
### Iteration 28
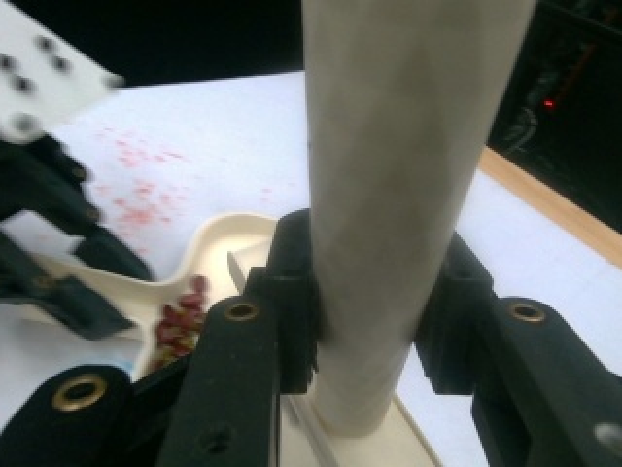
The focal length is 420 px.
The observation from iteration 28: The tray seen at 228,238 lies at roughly 0.287 meters from the camera.
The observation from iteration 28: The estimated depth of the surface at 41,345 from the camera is 0.213 meters.

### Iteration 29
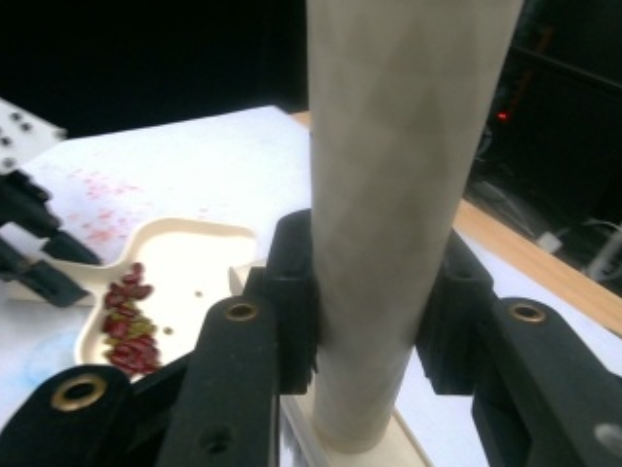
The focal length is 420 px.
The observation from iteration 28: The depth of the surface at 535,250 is 0.352 meters.

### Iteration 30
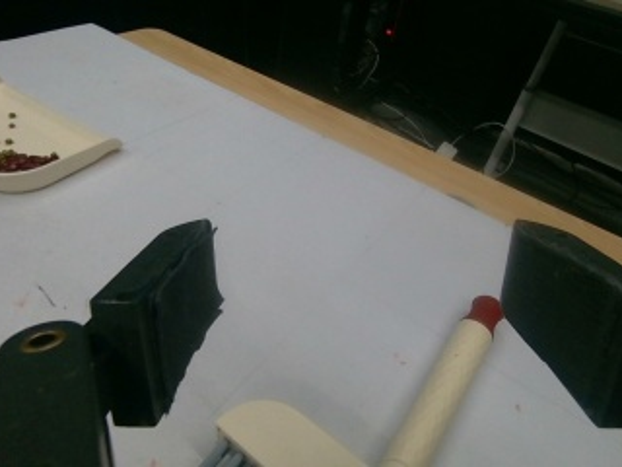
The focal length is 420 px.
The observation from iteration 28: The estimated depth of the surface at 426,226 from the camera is 0.064 meters.
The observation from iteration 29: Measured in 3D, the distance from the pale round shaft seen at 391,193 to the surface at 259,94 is 1.484 meters.
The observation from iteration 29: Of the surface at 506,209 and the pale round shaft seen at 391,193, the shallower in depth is the pale round shaft seen at 391,193.
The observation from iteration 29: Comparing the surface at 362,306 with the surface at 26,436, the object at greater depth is the surface at 362,306.
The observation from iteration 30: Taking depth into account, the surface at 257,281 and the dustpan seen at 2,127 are 0.288 meters apart.
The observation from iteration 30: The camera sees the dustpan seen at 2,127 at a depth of 0.387 meters.
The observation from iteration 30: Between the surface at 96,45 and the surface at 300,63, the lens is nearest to the surface at 96,45.
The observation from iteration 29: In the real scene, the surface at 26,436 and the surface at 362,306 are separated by 0.051 meters, point to point.
